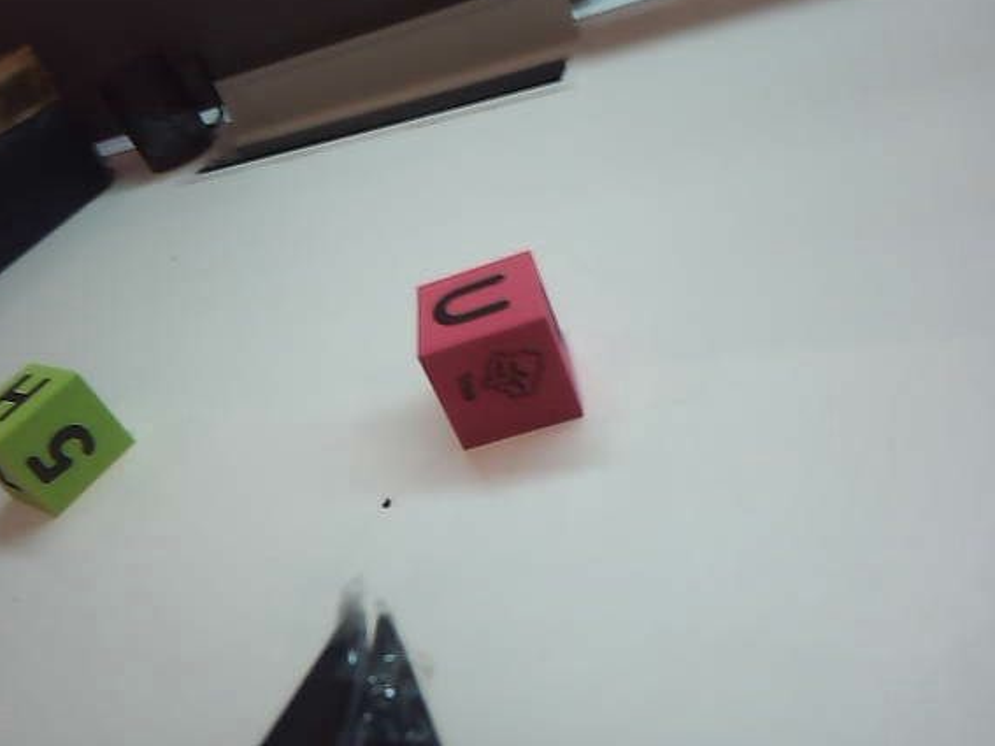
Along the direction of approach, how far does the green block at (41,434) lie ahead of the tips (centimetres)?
That'd be 23.1 centimetres.
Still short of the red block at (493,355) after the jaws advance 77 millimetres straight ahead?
Yes.
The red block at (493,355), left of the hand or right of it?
Easy: right.
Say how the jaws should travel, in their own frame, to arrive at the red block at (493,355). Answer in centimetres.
The TCP reaches the red block at (493,355) after a tool-frame translation of 2.4 centimetres right, 8.3 centimetres down and 18.3 centimetres forward.
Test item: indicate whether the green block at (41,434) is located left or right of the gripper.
Left, as far as I can tell.
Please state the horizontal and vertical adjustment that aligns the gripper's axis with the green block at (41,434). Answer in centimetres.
It's 18.7 centimetres left and 16.3 centimetres down in the gripper's frame.
